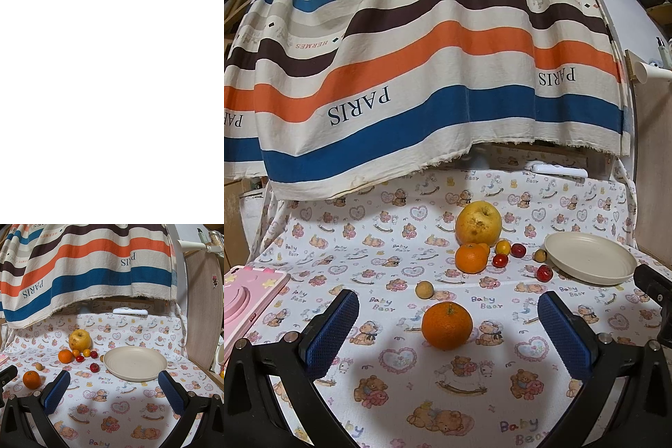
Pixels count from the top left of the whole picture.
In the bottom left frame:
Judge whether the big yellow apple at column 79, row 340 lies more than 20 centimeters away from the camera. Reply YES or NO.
YES
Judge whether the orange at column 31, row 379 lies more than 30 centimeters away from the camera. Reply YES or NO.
NO
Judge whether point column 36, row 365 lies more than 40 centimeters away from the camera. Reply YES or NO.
NO
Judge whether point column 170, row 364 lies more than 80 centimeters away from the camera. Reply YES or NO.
NO
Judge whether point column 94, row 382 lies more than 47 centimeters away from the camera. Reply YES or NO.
NO
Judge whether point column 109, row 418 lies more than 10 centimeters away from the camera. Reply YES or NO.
YES
